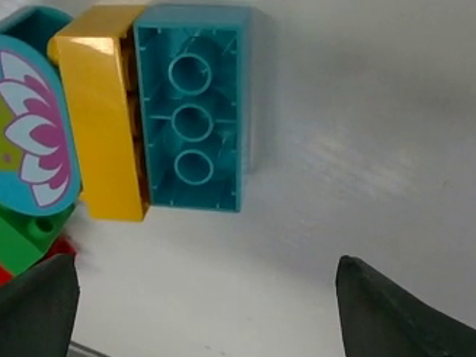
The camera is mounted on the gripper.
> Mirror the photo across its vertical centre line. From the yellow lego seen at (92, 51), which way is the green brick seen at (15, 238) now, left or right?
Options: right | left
right
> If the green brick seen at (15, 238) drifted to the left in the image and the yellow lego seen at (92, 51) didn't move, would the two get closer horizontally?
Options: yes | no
no
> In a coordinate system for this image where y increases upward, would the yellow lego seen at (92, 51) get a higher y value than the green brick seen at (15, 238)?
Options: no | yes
yes
